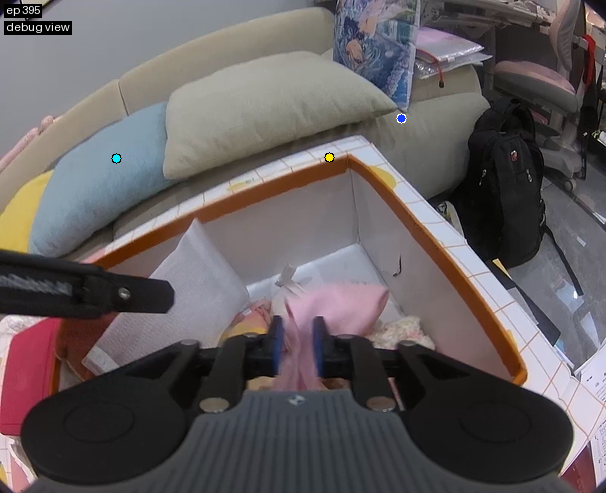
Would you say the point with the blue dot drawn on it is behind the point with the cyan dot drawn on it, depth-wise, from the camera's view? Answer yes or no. Yes
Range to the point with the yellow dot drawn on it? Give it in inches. 17.5 inches
